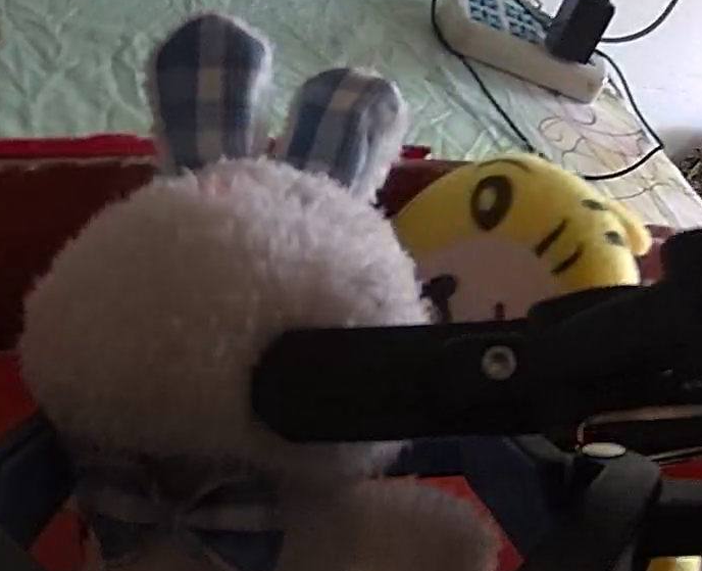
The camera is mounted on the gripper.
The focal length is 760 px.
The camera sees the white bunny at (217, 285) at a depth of 11.7 centimetres.
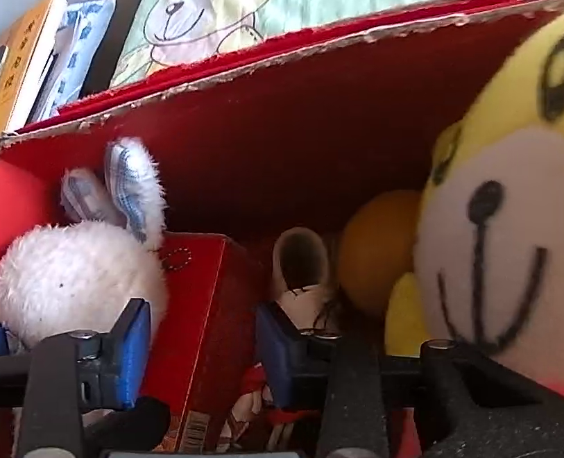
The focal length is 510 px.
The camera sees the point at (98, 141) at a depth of 21.3 centimetres.
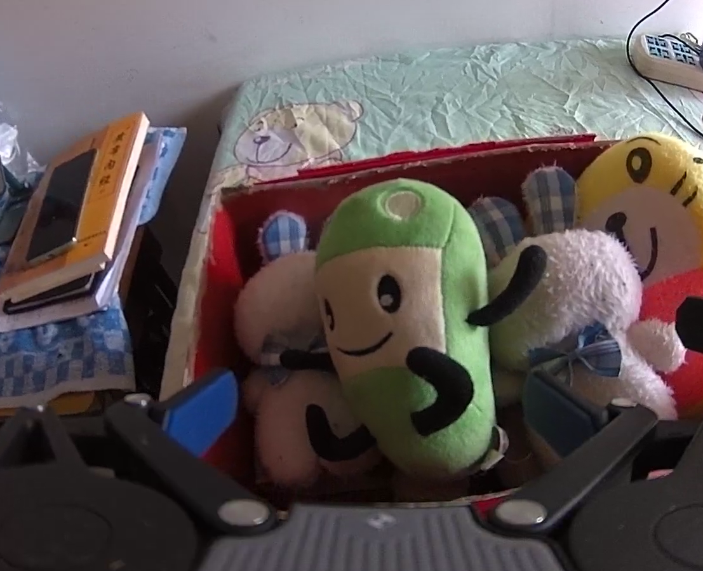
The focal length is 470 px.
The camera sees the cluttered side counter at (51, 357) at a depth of 39.7 centimetres.
